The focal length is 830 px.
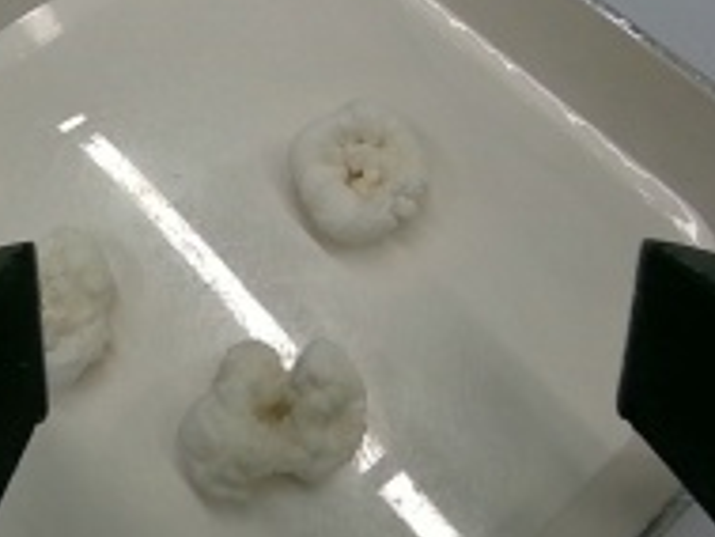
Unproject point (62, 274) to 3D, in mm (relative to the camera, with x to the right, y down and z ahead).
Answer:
(-48, 1, 131)

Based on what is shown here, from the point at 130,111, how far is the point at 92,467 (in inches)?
2.60

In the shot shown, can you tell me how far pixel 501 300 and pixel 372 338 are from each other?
22 millimetres

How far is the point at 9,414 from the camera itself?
84 millimetres

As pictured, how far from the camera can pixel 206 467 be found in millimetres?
117

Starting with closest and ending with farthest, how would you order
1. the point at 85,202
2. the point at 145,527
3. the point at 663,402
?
the point at 663,402 < the point at 145,527 < the point at 85,202

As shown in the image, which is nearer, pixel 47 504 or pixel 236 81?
pixel 47 504

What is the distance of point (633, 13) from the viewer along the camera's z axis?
0.550 feet

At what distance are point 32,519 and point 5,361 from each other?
0.05 m

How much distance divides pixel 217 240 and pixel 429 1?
0.07 meters

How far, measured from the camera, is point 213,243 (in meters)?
0.14

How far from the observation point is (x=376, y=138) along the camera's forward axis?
0.14 metres

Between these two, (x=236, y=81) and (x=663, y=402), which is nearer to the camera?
(x=663, y=402)

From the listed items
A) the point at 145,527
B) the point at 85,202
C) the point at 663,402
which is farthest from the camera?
the point at 85,202

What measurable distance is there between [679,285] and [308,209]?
2.75 inches

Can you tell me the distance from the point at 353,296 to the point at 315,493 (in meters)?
0.03

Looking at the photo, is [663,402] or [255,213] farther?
[255,213]

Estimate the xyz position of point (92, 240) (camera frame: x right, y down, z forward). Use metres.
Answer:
(-0.045, -0.005, 0.136)

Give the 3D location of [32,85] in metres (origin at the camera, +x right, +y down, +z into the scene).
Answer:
(-0.063, -0.036, 0.152)

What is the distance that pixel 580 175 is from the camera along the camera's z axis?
0.489 feet

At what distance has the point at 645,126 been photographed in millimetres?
146

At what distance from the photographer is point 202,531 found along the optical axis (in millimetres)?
121

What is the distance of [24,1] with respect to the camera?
0.16 m
